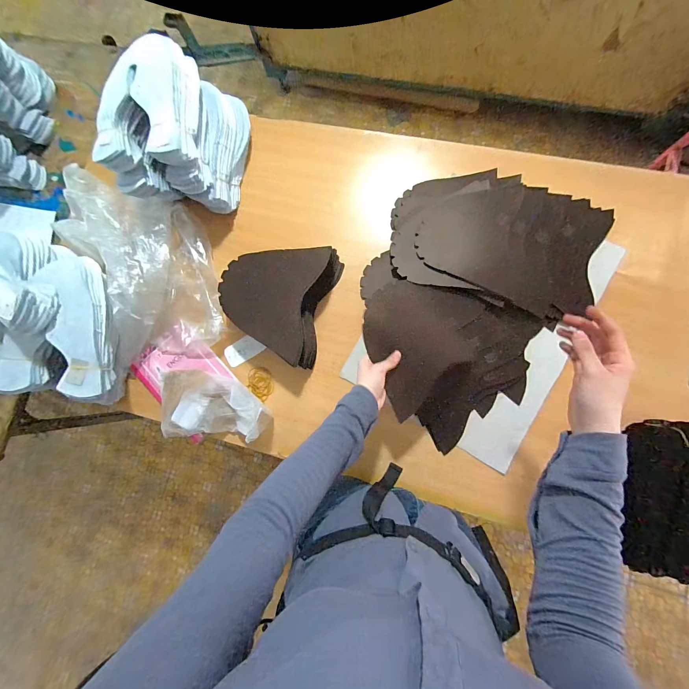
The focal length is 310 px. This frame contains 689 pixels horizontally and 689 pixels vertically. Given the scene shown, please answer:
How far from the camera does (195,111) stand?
2.035ft

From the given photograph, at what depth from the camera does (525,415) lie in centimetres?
63.2

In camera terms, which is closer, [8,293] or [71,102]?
[8,293]

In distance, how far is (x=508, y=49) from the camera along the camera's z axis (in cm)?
111.3

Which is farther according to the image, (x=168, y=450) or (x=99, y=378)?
(x=168, y=450)

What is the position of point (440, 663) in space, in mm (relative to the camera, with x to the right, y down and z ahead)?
(63, 208, 203)

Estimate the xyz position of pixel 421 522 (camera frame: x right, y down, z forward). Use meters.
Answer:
(0.104, 0.238, 0.416)

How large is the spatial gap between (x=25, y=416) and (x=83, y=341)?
45.3cm

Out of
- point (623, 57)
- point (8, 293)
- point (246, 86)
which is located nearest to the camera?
point (8, 293)

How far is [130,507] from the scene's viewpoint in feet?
4.639

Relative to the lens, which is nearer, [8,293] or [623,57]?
[8,293]

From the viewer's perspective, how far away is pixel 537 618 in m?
0.343

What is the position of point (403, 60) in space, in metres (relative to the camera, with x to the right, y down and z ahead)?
(0.240, -1.153, 1.260)

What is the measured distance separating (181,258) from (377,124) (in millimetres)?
1276

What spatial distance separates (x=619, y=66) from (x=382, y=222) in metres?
1.152

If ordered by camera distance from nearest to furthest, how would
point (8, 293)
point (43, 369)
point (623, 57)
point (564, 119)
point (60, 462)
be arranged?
point (8, 293) < point (43, 369) < point (623, 57) < point (564, 119) < point (60, 462)

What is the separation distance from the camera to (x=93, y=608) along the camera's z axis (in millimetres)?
1403

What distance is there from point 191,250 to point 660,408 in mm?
1058

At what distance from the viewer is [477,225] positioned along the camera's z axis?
0.654m

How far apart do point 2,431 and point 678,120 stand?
7.637ft

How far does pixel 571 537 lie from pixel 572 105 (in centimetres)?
157.2

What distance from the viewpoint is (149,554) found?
136.9 centimetres

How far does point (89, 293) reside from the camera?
61.1cm
